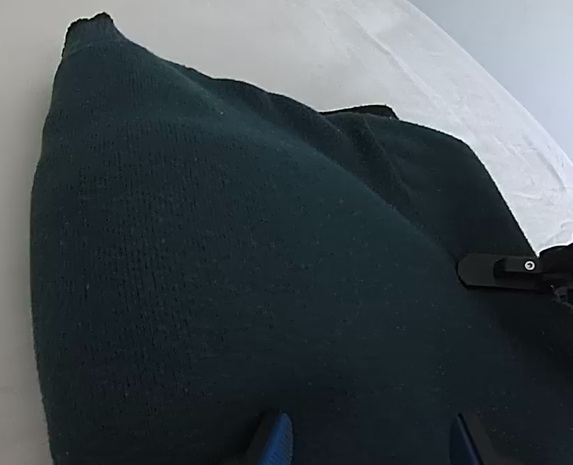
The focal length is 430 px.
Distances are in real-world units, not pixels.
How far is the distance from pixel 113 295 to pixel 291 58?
298 mm

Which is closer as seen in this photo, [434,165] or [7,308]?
[7,308]

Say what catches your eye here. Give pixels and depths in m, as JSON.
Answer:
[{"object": "dark green knitted garment", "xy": [244, 274], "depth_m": 0.140}]

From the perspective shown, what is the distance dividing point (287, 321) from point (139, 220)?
0.196ft

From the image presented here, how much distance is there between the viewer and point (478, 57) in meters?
1.381

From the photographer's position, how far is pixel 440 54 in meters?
0.574

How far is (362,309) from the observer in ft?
0.503

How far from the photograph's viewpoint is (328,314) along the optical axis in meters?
0.147

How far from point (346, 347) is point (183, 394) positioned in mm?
60

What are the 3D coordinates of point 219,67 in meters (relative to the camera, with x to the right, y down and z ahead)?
(-0.053, -0.123, 0.297)

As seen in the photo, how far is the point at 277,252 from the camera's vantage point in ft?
0.494

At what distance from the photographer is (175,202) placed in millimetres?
143

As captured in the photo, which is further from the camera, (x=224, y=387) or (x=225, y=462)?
(x=224, y=387)

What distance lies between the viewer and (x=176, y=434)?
0.342 feet

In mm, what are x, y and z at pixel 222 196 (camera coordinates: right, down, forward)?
(-23, -13, 153)

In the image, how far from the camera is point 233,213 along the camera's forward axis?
151 mm

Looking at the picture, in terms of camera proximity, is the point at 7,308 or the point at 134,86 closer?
the point at 7,308

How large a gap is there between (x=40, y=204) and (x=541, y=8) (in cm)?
157.4
